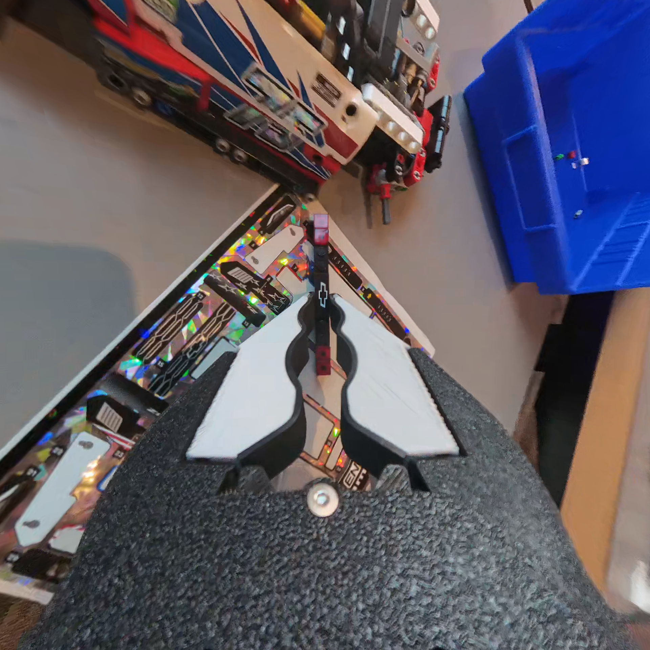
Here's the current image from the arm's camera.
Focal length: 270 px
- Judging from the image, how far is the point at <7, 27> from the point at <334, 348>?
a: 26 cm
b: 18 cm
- b
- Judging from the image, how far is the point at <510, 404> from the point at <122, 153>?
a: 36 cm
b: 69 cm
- a
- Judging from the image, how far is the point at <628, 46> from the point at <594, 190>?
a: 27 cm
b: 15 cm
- b
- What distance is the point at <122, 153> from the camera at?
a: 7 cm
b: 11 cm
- b
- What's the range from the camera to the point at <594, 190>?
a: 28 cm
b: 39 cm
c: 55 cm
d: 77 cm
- b
